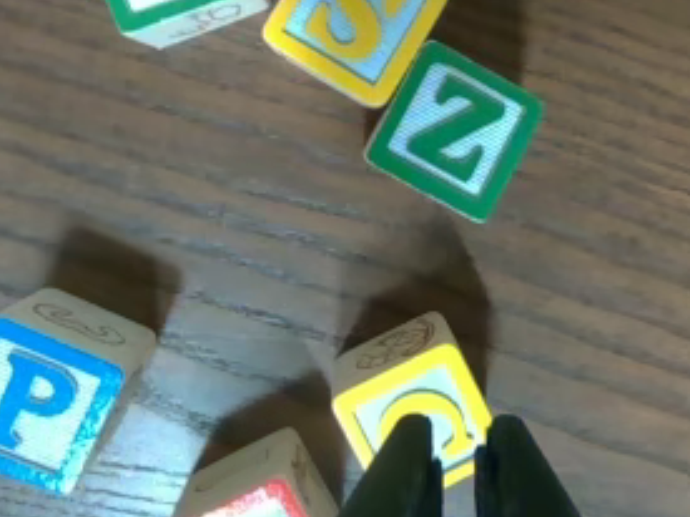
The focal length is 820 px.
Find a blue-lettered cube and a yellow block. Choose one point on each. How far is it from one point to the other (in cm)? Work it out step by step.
Blue-lettered cube: pixel (58, 352), depth ~ 16.7 cm
Yellow block: pixel (422, 372), depth ~ 17.6 cm
Difference in the image plane ~ 7.5 cm
Depth difference = 17.6 - 16.7 = 0.9 cm
Distance = sqrt(difference in the image plane**2 + depth difference**2) = sqrt(7.5**2 + 0.9**2) = 7.6 cm
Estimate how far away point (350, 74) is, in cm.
17.2
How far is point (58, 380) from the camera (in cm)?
16.7
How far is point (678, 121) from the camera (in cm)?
21.2
